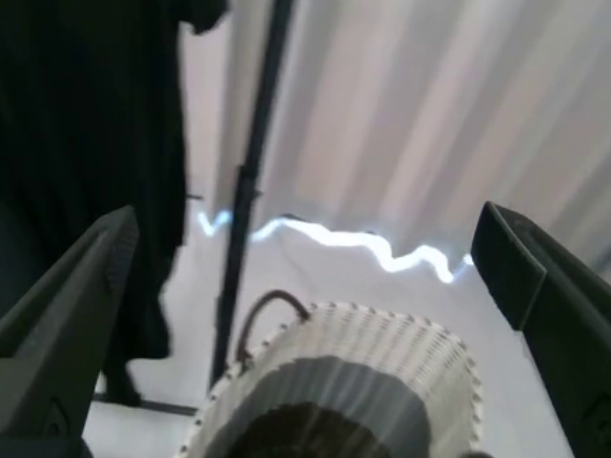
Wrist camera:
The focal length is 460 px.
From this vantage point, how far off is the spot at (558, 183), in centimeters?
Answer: I'd say 126.5 cm.
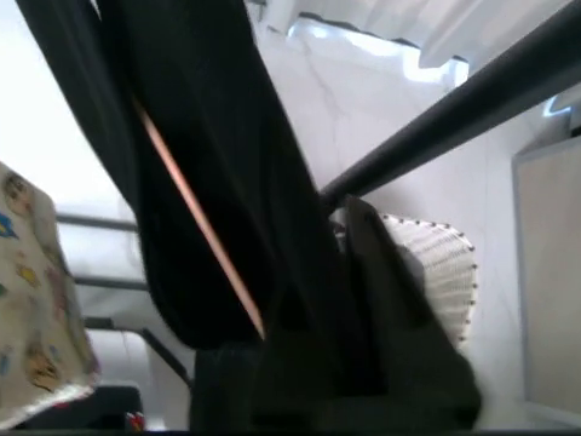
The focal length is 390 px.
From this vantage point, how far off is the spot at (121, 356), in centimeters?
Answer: I'd say 71.5 cm.
